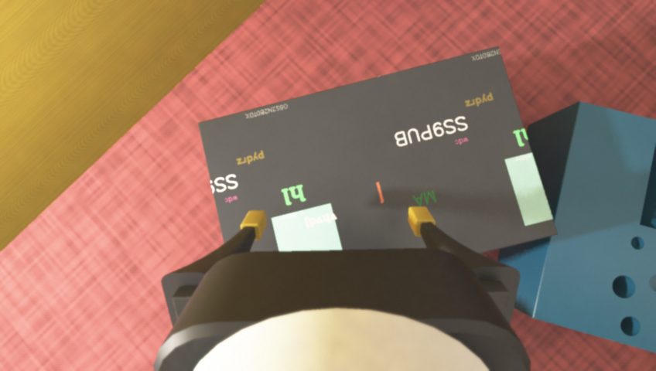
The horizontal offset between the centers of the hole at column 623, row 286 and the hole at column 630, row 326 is 0.026 meters.
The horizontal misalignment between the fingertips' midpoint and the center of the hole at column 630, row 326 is 0.213 meters.
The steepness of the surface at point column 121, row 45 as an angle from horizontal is 90 degrees.
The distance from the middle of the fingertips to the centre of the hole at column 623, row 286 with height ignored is 0.203 meters.
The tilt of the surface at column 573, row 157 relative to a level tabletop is 0 degrees.
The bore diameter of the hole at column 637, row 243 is 0.009 meters.
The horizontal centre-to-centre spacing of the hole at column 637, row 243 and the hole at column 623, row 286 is 0.032 meters.
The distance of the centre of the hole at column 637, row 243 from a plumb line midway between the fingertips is 0.210 meters.
